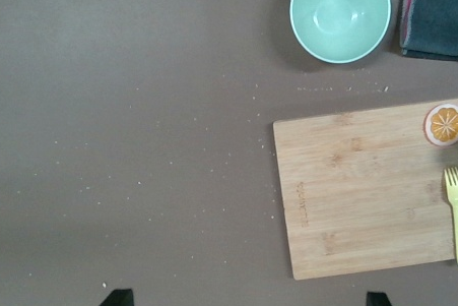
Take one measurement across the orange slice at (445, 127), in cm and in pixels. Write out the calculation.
Actual span ≈ 5.7 cm
Edge pixels: (445, 104), (445, 145)
Span in pixels = 145 - 104 = 41 px
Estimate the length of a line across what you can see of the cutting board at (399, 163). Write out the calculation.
Actual span ≈ 23.6 cm
Edge pixels: (392, 107), (412, 264)
Span in pixels = √((412 - 392)² + (264 - 107)²) = 158 px
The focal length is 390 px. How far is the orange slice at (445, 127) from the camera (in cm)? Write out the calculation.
Depth = focal length · actual span / span in pixels = 390 · 5.7 / 41 = 54.2 cm
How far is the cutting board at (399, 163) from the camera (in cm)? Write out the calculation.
Depth = focal length · actual span / span in pixels = 390 · 23.6 / 158 = 58.3 cm
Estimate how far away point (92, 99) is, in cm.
53.3
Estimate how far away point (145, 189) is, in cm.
56.3
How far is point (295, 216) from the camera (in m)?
0.56
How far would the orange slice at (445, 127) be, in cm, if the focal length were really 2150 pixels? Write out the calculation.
Depth = focal length · actual span / span in pixels = 2150 · 5.7 / 41 = 298.9 cm
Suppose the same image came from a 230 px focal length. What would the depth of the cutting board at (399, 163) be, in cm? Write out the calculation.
Depth = focal length · actual span / span in pixels = 230 · 23.6 / 158 = 34.4 cm
